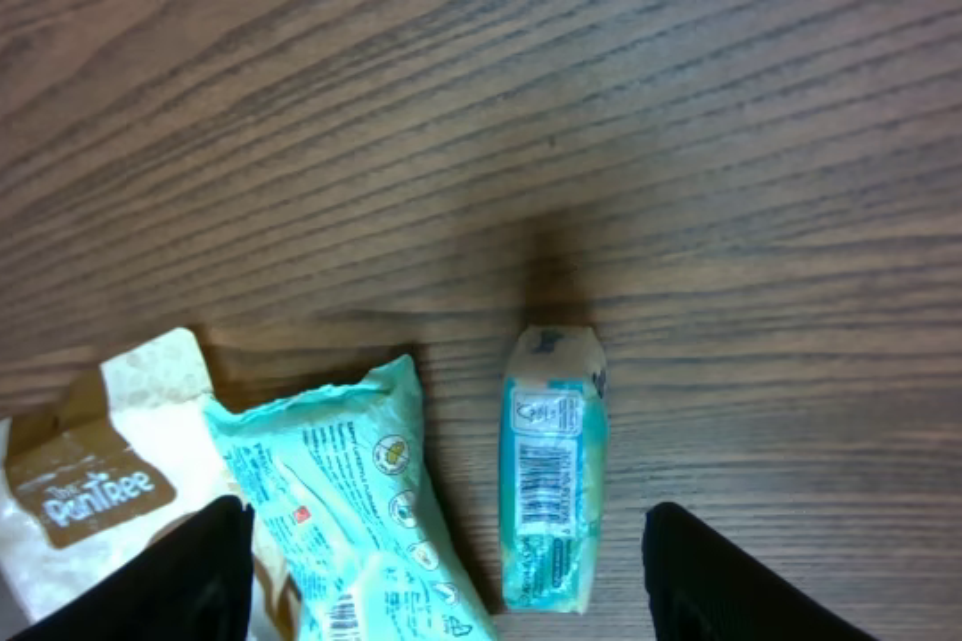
From the camera's view, which side of the beige snack pouch, right or left, is farther from the gripper?
left

From the wrist camera's view, which side of the beige snack pouch faces toward the gripper: left or right?
right

Consider two claims. First: the beige snack pouch is farther from the lens than the teal packet located at (553, 424). Second: the teal packet located at (553, 424) is farther from the lens than the beige snack pouch. Which one is correct, the first claim or the second claim?
the first claim

Under the convention that brightness falls off with distance from the lens in a depth image, which object shows up more brightly, the beige snack pouch or the teal packet located at (553, 424)?
the teal packet

